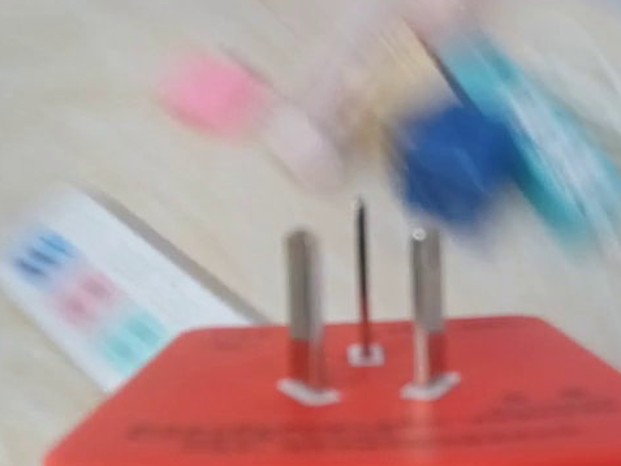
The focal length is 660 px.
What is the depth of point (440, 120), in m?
0.392
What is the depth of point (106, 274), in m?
0.357
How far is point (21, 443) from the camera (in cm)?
32.3
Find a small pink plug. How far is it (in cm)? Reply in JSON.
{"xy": [214, 94], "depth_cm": 46.7}
